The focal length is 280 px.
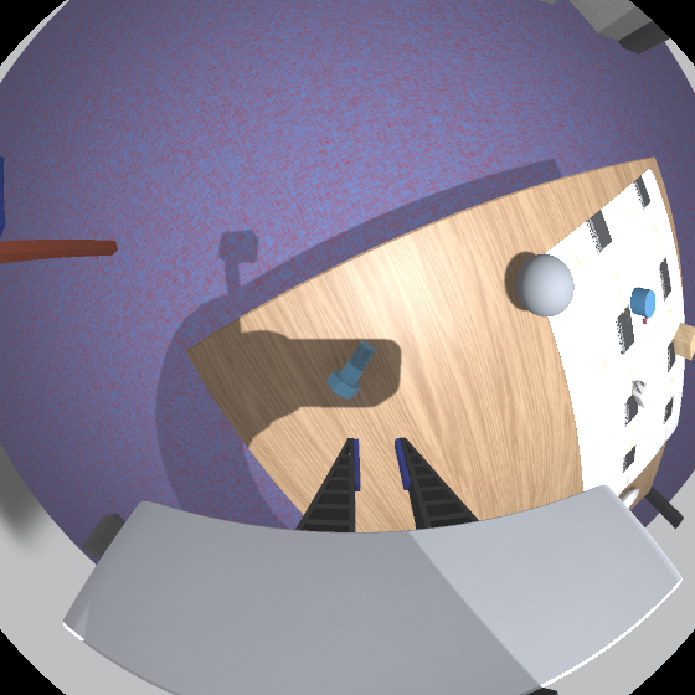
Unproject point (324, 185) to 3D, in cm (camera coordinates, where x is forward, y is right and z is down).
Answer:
(76.7, -7.2, -50.5)

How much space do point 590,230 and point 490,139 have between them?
0.823m

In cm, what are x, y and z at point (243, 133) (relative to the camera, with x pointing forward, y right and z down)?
(70.1, -35.1, -72.4)

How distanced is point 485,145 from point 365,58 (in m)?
0.547

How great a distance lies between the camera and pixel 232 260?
82.5 centimetres

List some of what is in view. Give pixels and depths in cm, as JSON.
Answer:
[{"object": "bolt", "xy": [351, 372], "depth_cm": 23.0}, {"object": "ball", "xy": [545, 286], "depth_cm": 18.0}, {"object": "cap", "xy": [643, 302], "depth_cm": 20.7}, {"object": "plug", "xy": [642, 394], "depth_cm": 24.5}]

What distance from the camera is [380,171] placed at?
75.5 cm

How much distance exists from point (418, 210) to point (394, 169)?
158 mm

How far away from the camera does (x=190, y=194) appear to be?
0.754 meters

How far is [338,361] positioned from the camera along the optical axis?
24.8cm

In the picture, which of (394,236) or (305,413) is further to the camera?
(394,236)

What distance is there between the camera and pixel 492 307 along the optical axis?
0.236 meters

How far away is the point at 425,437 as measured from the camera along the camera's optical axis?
0.893 feet

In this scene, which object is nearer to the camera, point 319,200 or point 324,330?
point 324,330

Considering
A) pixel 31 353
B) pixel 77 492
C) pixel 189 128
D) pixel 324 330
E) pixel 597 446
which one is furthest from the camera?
pixel 77 492

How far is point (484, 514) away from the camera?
12.38 inches

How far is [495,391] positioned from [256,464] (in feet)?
3.426

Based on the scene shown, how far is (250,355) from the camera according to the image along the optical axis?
24.6 centimetres
